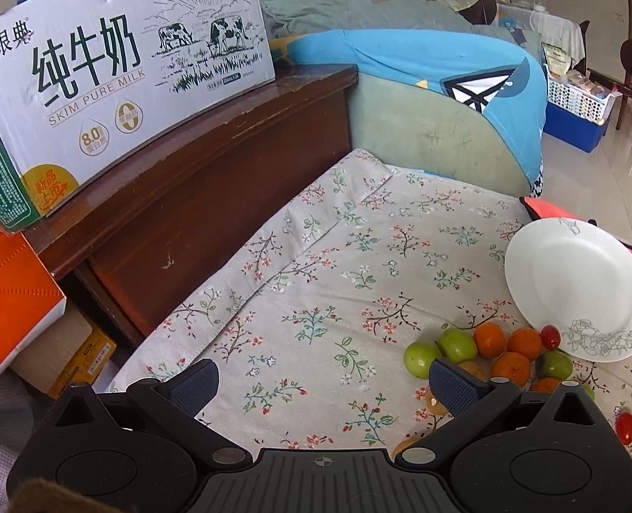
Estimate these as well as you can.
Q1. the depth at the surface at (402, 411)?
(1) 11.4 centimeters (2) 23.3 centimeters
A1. 2

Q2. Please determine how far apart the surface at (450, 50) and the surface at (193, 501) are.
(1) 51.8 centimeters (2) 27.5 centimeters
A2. 1

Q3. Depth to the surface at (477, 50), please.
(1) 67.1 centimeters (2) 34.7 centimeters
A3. 2

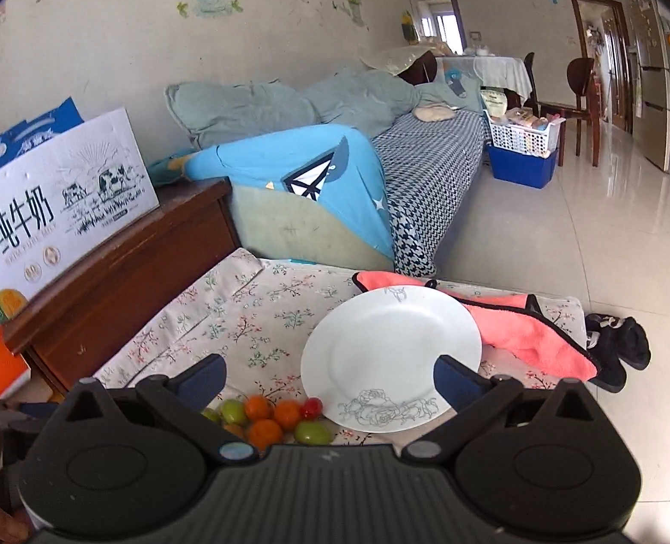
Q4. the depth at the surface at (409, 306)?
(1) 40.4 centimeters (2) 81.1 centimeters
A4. 1

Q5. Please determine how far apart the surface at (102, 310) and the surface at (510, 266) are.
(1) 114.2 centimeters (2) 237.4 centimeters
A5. 1

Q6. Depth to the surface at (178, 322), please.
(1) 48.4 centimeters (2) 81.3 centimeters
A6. 1

